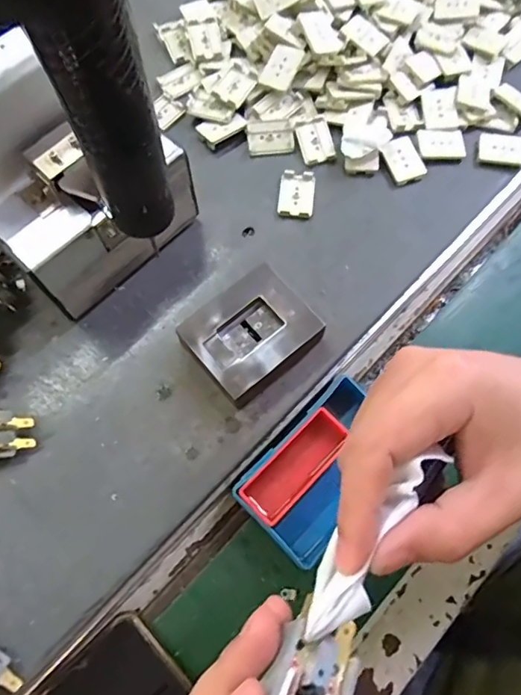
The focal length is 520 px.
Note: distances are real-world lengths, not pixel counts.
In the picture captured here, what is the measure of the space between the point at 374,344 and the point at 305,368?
0.07m

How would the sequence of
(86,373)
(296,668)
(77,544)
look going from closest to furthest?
(296,668) → (77,544) → (86,373)

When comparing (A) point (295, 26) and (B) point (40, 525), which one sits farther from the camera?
(A) point (295, 26)

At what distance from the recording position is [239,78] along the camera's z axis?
0.43m

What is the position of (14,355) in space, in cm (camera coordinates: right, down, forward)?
(-17.7, 0.6, 37.5)

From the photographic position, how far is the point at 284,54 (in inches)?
16.73

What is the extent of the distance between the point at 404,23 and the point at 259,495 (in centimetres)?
41.1

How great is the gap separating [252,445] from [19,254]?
190mm

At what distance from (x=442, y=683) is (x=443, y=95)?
46.3cm

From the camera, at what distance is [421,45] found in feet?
1.45

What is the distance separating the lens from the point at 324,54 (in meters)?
0.42

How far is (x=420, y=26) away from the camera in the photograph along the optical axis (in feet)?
1.45

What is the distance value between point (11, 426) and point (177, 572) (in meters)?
0.14

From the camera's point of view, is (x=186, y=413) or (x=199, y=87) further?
(x=199, y=87)

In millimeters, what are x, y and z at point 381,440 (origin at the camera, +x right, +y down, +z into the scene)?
(42, 32, 181)

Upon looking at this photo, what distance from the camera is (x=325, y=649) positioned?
0.596 ft

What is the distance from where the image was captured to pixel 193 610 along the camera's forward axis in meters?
0.34

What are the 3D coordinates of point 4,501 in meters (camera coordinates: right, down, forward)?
(-0.165, 0.099, 0.337)

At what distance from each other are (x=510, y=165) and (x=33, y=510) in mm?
437

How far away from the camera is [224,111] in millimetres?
424

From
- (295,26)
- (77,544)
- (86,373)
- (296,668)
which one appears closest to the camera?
(296,668)

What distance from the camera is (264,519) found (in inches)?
13.35

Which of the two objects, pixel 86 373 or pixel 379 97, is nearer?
pixel 86 373
